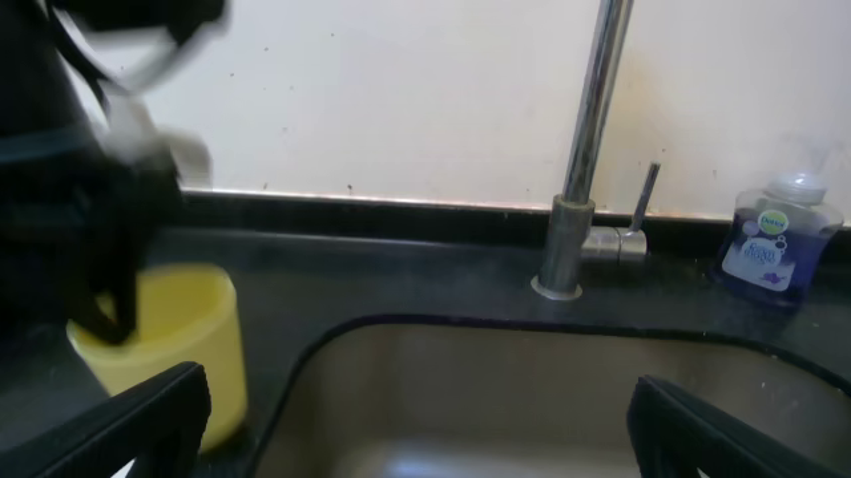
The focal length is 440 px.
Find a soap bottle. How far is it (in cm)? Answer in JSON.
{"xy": [787, 223], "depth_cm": 37.9}
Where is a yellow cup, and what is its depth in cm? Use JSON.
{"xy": [181, 343], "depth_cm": 21.3}
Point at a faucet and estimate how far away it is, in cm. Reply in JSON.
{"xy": [577, 240], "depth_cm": 37.9}
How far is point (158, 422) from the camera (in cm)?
7.9
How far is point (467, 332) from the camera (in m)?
0.36
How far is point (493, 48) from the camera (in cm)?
41.8
